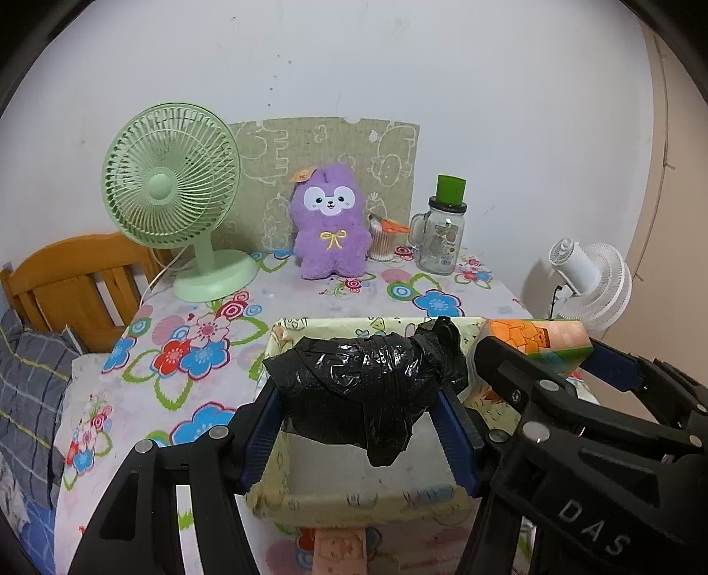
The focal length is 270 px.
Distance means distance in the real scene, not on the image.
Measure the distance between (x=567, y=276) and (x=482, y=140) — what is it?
408mm

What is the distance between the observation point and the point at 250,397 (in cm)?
27.1

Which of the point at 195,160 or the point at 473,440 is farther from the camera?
the point at 195,160

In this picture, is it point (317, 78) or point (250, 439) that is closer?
point (250, 439)

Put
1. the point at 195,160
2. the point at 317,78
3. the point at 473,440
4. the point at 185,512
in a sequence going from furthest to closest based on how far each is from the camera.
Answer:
the point at 317,78 → the point at 195,160 → the point at 185,512 → the point at 473,440

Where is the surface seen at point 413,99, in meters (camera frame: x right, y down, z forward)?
(0.116, -0.423, 0.420)

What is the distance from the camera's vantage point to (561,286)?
59.0 centimetres

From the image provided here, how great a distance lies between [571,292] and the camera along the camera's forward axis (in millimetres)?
586

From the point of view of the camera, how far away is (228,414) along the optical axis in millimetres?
248

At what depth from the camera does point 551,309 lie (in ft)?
2.030

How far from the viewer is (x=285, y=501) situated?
0.357 feet

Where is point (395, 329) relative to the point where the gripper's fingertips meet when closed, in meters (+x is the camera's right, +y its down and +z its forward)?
(0.034, -0.017, 0.104)

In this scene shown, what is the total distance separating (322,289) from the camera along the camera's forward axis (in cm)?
44.8

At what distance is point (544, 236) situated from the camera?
0.658 meters

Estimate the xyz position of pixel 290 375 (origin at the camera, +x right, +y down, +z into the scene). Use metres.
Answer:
(-0.025, 0.025, 0.100)

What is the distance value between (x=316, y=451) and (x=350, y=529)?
0.080 meters

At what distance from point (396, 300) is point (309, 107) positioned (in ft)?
1.317

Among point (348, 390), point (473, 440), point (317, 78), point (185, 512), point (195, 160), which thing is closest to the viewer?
point (473, 440)

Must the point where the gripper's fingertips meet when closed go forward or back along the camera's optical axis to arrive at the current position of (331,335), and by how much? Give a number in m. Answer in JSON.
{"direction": "forward", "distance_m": 0.101}

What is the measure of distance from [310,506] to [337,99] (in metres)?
0.580

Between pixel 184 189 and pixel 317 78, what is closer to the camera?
pixel 184 189

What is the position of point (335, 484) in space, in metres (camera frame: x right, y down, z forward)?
(-0.018, 0.149, 0.196)

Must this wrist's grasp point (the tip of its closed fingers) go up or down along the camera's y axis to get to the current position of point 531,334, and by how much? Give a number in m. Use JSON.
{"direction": "up", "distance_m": 0.023}

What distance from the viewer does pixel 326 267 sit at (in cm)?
45.9

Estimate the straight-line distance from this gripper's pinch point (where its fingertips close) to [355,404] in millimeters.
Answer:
36

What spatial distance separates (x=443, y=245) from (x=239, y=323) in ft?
1.207

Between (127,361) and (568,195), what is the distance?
1.099 metres
